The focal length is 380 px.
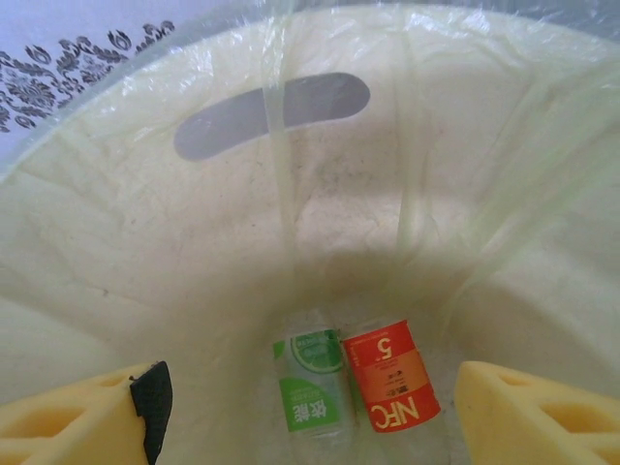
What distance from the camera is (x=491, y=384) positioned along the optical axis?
7.7 centimetres

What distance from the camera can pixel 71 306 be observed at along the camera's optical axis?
0.520ft

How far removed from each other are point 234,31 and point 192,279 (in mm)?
131

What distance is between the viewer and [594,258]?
0.160 m

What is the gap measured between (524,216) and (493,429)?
13.7cm

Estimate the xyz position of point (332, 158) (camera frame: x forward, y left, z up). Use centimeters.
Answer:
(20.0, -1.2, 4.1)

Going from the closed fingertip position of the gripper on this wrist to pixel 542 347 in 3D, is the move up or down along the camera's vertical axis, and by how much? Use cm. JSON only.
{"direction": "down", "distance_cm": 2.6}

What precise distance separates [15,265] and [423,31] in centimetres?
16.9

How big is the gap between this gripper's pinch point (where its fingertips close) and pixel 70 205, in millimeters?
113

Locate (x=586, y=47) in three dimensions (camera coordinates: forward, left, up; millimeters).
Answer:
(117, -86, 59)

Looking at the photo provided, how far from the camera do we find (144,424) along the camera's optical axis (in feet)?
0.265

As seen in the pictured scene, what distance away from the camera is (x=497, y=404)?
0.074m

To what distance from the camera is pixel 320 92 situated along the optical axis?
0.165 meters

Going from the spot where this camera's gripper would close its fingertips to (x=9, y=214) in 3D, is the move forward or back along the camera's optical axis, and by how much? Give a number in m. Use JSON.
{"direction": "forward", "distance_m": 0.033}

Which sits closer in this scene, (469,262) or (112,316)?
(112,316)

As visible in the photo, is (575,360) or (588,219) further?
(575,360)

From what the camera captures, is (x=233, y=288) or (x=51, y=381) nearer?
(x=51, y=381)

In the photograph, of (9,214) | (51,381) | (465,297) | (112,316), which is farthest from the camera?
(465,297)

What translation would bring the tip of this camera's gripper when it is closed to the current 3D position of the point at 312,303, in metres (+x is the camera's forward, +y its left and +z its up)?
(0.188, -0.001, -0.014)

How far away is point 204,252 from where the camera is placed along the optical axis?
0.211 m

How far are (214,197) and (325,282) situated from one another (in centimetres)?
11.6

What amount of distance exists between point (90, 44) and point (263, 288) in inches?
7.97

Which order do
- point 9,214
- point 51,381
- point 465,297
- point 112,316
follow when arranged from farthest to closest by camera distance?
1. point 465,297
2. point 112,316
3. point 51,381
4. point 9,214

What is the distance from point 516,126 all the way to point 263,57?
0.105m

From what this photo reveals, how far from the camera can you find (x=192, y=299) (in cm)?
22.2

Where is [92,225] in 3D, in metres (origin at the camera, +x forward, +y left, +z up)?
(0.152, 0.088, 0.005)

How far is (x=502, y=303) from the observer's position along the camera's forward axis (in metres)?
0.226
